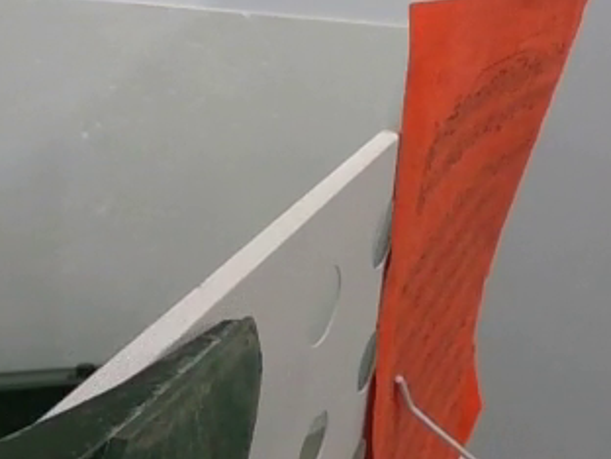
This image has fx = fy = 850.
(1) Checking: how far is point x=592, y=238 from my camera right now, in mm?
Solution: The depth is 956 mm.
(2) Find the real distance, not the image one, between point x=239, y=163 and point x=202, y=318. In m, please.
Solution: Best guess: 0.788 m.
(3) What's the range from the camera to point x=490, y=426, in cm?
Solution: That's 108.8 cm.
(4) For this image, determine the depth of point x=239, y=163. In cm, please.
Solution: It's roughly 93.1 cm from the lens.
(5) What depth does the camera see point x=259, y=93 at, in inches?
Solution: Approximately 35.7 in.
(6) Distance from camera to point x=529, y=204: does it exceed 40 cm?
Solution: yep
